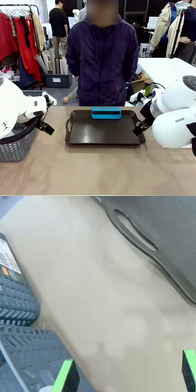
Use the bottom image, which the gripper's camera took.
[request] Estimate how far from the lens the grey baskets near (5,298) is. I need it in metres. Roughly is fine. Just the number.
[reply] 0.21
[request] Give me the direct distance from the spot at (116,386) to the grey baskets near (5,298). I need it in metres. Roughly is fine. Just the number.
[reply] 0.18
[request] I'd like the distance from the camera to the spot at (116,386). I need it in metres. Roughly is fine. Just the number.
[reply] 0.23
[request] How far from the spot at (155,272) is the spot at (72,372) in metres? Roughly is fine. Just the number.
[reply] 0.17
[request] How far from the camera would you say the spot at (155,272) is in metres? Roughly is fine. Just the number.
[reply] 0.24
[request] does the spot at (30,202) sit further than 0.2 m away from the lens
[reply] yep
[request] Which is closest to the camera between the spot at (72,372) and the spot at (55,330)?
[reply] spot at (72,372)
